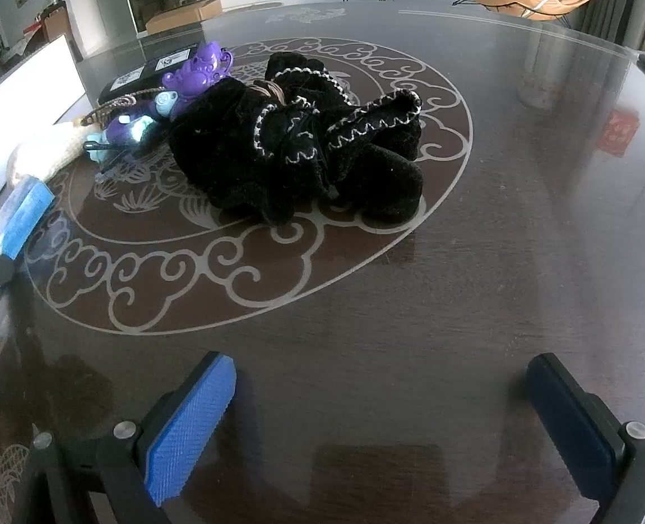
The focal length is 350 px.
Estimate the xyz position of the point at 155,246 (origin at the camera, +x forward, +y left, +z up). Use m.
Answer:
(0.159, 0.084, 0.007)

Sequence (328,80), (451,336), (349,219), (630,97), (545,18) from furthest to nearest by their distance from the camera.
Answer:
(545,18) > (630,97) > (328,80) > (349,219) > (451,336)

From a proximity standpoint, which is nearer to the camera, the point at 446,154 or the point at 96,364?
the point at 96,364

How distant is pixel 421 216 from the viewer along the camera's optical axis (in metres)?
0.146

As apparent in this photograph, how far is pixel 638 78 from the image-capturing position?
0.786ft

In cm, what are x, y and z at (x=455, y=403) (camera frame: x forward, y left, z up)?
(9.9, -4.1, -4.6)

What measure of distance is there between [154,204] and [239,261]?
0.248 ft

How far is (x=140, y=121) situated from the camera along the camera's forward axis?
0.198m

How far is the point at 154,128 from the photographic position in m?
0.207

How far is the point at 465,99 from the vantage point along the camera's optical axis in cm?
20.3

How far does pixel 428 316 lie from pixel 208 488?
0.100m

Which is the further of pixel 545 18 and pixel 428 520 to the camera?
pixel 545 18

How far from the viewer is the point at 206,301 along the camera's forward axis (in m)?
0.136

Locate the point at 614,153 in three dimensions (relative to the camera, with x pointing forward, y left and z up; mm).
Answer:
(159, -190, 73)

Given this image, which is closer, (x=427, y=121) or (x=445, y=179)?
(x=445, y=179)

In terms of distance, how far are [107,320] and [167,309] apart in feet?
0.116

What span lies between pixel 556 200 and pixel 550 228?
22 mm

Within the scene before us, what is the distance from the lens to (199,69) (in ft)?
0.613

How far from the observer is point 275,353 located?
0.391 ft

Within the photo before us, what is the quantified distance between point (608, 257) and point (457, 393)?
99 mm

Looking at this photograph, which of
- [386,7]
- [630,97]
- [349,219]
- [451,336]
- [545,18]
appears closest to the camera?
[451,336]

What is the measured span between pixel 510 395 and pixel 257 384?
0.086m

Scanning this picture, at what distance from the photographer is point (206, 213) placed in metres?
0.166
